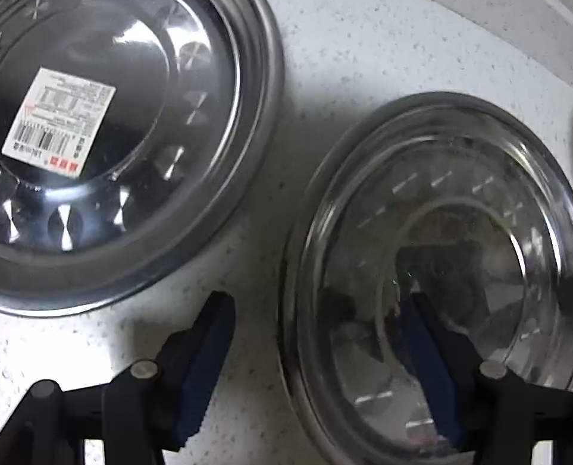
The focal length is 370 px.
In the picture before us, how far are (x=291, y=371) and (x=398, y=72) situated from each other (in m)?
0.129

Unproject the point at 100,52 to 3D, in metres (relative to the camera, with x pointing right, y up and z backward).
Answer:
(-0.072, 0.065, -0.111)

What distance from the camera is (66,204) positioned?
10.5cm

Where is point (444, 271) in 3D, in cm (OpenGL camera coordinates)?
(6.3, -1.7, -13.7)

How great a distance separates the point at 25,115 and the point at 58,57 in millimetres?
25

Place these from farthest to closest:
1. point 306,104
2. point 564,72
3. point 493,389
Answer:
point 564,72 → point 306,104 → point 493,389

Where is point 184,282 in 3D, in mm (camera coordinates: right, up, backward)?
(-33, -16, -113)

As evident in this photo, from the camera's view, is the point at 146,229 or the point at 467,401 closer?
the point at 467,401

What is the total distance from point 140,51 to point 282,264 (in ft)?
0.307

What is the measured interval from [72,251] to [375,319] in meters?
0.106

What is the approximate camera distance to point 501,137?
0.145 m

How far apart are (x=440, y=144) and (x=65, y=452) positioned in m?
0.164

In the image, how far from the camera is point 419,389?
0.126 metres

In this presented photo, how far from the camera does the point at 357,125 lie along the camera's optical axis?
0.124 m

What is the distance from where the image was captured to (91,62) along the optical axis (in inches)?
4.34

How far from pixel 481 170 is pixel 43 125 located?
0.593ft

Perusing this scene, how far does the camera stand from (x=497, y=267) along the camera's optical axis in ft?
0.476

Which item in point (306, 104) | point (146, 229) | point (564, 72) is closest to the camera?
point (146, 229)

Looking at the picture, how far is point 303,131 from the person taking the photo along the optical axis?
0.424 feet

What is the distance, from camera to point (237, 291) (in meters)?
0.117

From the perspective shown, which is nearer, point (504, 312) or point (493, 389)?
point (493, 389)

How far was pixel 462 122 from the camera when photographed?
0.139 metres
